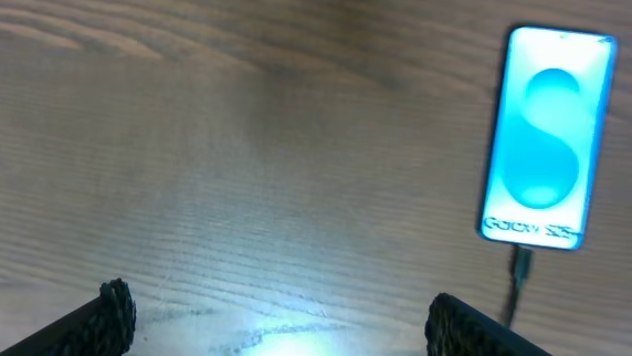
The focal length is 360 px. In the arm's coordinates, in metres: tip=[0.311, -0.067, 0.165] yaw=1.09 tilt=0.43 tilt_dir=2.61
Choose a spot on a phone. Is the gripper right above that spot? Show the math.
Phone: pixel (559, 61)
Going straight down, the gripper lands at: (273, 228)
Gap right in the picture ≈ 0.207 m
Gap up in the picture ≈ 0.125 m
Picture right, in the arm's axes = (cos(yaw), sin(yaw)) = (cos(1.09), sin(1.09)) = (0.462, 0.887)
Picture up, in the arm's axes = (-sin(yaw), cos(yaw)) = (-0.887, 0.462)
Move = gap right × picture right + gap up × picture up = 0.207 × (0.462, 0.887) + 0.125 × (-0.887, 0.462) = (-0.015, 0.241) m
Target = tip + move = (0.311, -0.067) + (-0.015, 0.241) = (0.296, 0.174) m
Length of the move = √((-0.015)² + 0.241²) = 0.241 m
Lined up (within 0.02 m)? 0.241 ≥ 0.02, so no
